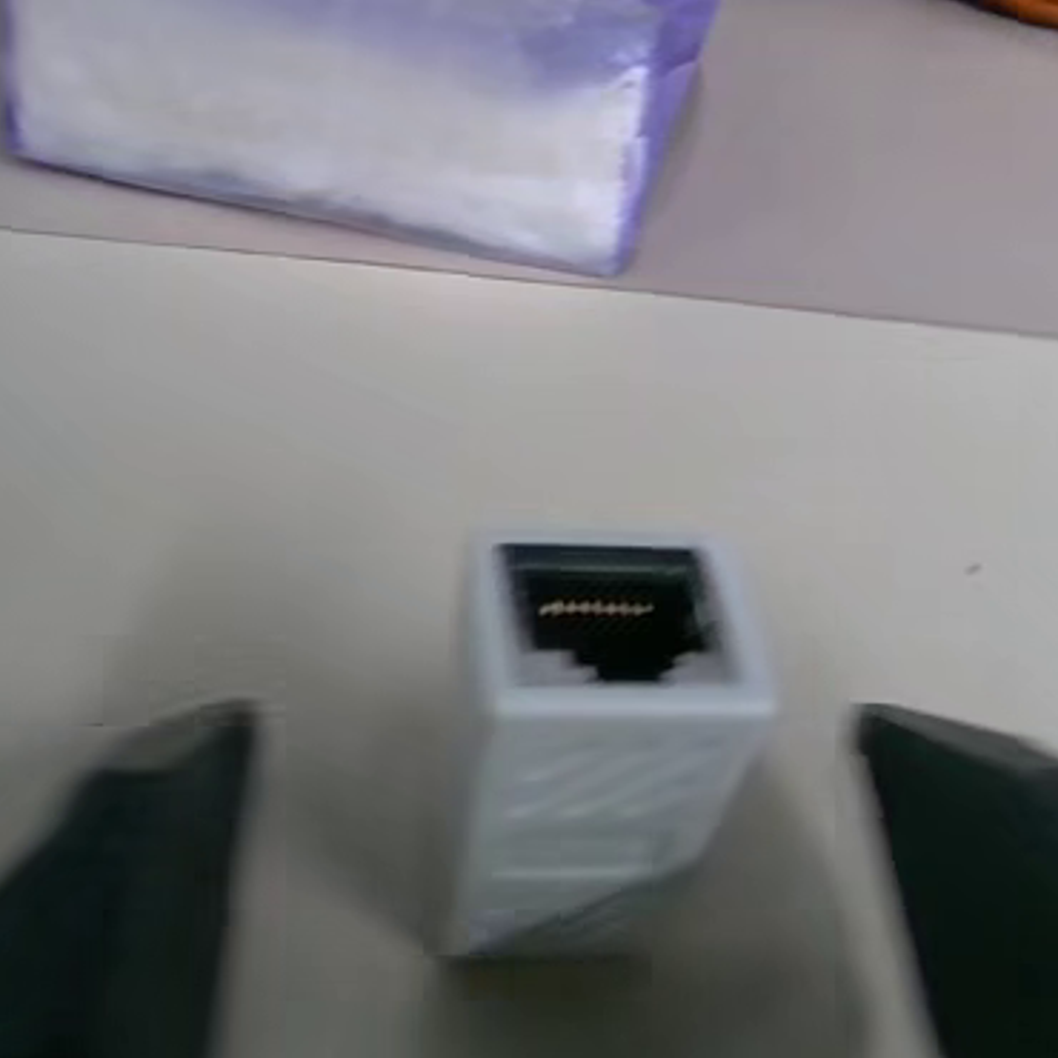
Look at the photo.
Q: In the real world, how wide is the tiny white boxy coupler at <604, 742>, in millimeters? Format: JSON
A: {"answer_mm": 21}
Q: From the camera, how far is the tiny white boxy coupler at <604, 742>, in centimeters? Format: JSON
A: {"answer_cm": 8.4}
